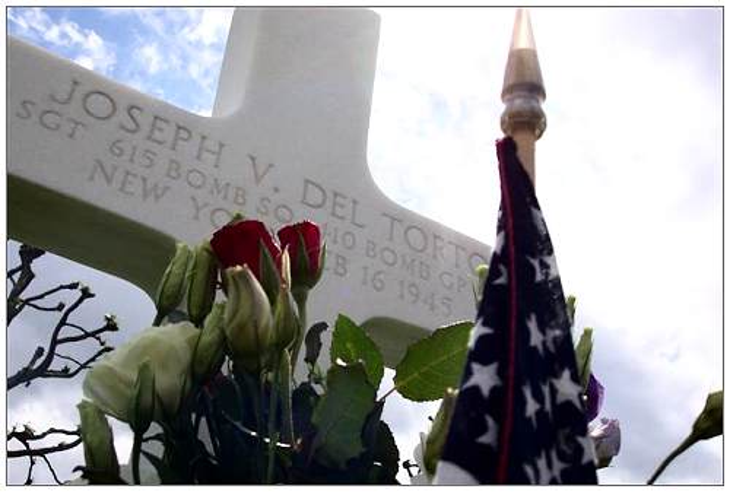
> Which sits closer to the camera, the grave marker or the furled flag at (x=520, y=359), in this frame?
furled flag
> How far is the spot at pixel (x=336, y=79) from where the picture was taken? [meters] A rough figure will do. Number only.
1.6
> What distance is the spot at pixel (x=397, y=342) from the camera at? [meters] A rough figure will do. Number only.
1.5
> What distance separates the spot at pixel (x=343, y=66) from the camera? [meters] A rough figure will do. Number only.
1.6
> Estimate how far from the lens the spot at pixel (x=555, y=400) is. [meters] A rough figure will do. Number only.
0.6
